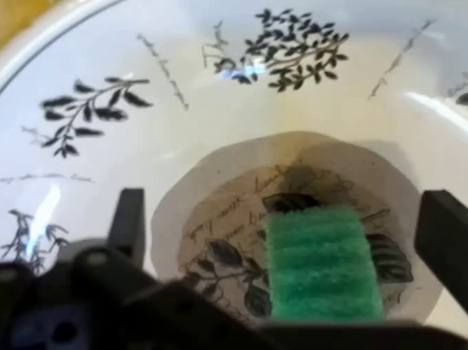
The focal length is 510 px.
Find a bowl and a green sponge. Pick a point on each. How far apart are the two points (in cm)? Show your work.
Bowl: at (293, 68), depth ≈ 22.5 cm
Green sponge: at (323, 283), depth ≈ 20.9 cm
Offset across the image ≈ 9.1 cm
Depth offset = 22.5 - 20.9 = 1.6 cm
Straight-line distance = √(offset across the image² + depth offset²) = √(9.1² + 1.6²) = 9.2 cm
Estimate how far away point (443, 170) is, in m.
0.235
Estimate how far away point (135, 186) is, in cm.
26.6
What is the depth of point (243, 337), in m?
0.084
